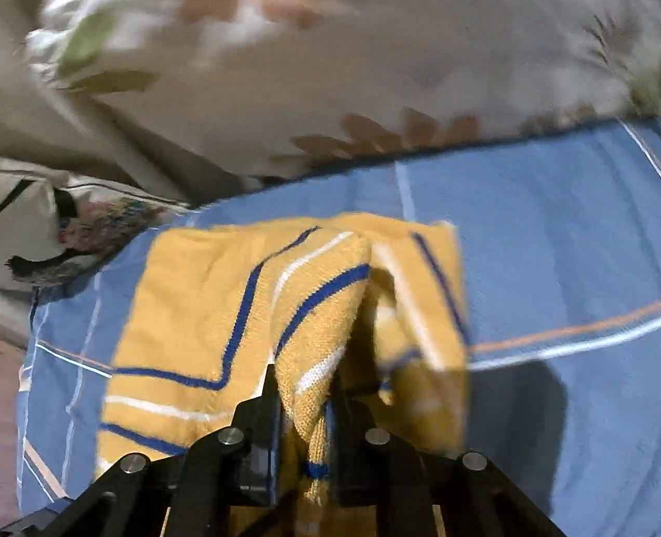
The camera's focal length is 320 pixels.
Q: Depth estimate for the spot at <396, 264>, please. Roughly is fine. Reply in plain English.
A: It's 17 cm away.
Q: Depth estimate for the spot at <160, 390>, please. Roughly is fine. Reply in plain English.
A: It's 16 cm away.
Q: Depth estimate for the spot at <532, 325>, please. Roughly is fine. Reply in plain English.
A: It's 15 cm away.
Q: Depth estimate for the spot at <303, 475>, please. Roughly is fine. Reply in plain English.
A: It's 8 cm away.
